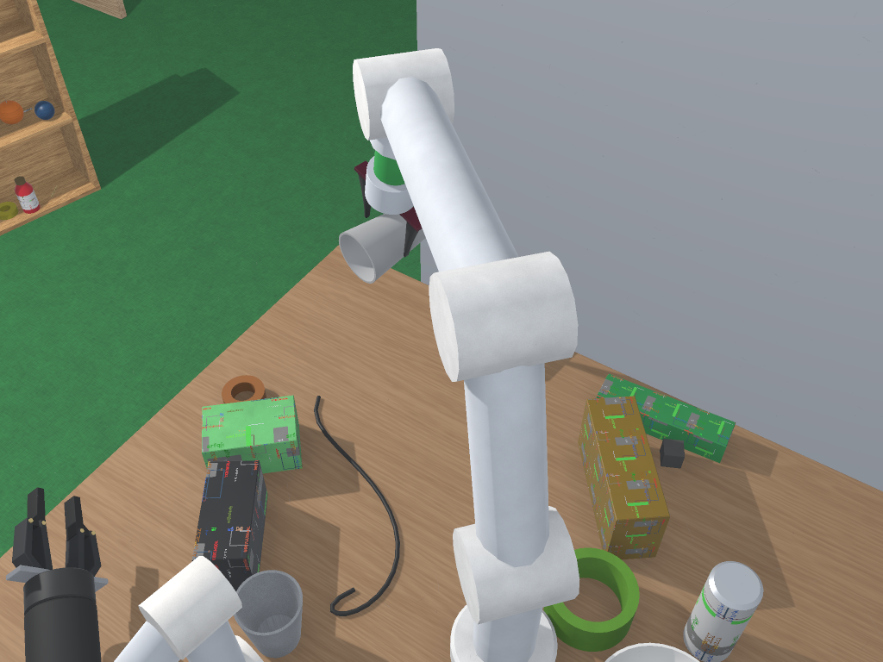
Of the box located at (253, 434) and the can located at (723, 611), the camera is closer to the can.
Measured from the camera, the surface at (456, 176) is 79.5cm away.
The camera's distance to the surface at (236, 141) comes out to 312.3cm.
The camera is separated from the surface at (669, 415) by 115.1cm.
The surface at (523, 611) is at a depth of 81.2cm.
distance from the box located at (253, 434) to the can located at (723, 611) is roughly 57.1cm
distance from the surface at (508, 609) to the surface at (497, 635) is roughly 9.1cm
